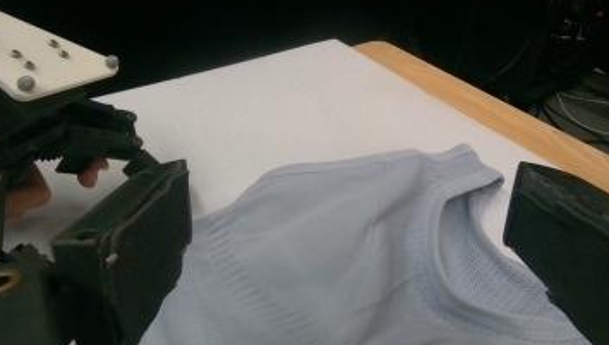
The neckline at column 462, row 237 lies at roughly 0.282 metres from the camera.
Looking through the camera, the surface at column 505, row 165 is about 0.354 metres away.
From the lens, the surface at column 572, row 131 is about 1.444 metres away.
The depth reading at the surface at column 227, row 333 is 0.208 metres.
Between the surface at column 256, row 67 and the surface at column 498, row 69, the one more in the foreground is the surface at column 256, row 67.
